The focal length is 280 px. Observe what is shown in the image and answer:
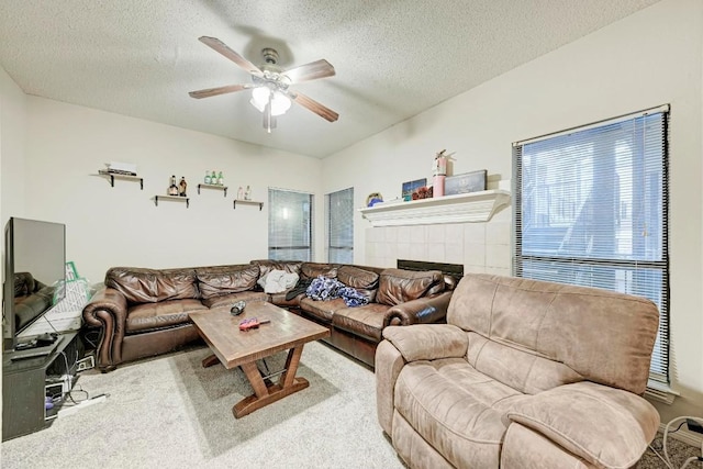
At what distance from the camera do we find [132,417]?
1936 mm

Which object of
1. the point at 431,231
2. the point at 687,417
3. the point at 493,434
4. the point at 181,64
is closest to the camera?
the point at 493,434

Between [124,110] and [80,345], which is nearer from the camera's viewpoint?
[80,345]

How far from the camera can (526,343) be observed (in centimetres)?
167

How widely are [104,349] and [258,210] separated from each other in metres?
2.63

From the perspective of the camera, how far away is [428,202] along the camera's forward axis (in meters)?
3.08

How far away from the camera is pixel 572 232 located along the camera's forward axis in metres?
2.25

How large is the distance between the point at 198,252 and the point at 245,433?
2.91 m

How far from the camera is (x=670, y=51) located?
72.1 inches

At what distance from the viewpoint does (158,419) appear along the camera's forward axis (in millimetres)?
1924

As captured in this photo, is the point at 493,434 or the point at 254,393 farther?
the point at 254,393

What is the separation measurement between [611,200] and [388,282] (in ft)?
6.69

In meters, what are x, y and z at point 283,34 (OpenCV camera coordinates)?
(-0.50, -1.49, 2.11)

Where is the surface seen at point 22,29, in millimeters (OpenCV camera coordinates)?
(-2417, -1509, 2072)

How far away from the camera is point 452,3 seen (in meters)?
1.86

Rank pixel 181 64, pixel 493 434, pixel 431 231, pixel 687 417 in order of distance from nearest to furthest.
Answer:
pixel 493 434
pixel 687 417
pixel 181 64
pixel 431 231

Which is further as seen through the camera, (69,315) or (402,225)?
(402,225)

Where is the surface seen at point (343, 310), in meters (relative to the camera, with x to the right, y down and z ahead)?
(-0.09, 0.79, 2.94)

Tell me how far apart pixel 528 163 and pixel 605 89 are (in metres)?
0.68

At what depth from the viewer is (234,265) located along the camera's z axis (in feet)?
13.7

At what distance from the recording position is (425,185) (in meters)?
3.34

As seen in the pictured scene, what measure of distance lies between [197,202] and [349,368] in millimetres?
3115

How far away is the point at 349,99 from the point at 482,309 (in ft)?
8.05
